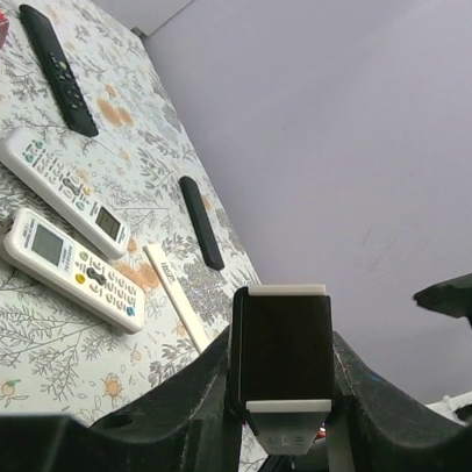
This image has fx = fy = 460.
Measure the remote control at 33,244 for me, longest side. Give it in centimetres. 12.9 centimeters.
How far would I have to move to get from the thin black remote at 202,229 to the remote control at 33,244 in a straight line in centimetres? 33.8 centimeters.
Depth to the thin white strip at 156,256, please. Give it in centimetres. 50.8 centimeters.
